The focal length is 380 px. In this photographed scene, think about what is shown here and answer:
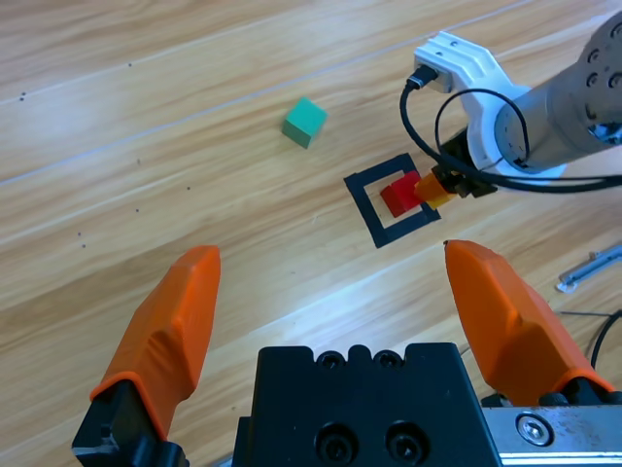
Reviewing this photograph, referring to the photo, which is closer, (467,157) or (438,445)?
(438,445)

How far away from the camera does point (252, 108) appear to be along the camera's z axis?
0.51 m

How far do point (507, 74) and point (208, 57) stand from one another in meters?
0.44

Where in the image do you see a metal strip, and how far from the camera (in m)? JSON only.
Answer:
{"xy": [587, 269], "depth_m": 0.519}

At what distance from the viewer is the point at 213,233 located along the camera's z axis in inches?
18.59

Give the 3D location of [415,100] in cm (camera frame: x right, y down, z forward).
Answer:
(15.1, -19.5, 54.7)

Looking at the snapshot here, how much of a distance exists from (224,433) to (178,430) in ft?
0.17

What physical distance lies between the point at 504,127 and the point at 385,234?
218mm

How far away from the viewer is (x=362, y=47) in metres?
0.55

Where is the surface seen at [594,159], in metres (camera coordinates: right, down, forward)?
(0.428, -0.117, 0.569)

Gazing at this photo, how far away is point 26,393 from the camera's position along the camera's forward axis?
0.41m

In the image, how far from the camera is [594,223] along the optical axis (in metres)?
0.55

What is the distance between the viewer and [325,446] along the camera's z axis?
6.4 centimetres

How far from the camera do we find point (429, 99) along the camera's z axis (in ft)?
1.80

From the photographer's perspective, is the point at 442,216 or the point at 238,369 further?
the point at 442,216

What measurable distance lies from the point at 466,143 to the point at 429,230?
0.18 m

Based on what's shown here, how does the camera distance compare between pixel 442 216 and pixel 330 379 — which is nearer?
pixel 330 379

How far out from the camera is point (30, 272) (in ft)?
1.43
